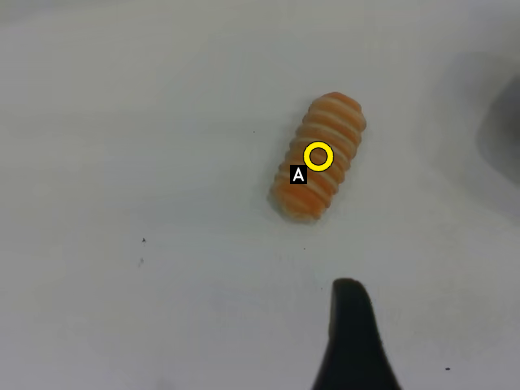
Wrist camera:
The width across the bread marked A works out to 6.2 cm.
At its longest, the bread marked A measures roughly 14.6 cm.
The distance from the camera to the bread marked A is 47.9 cm.
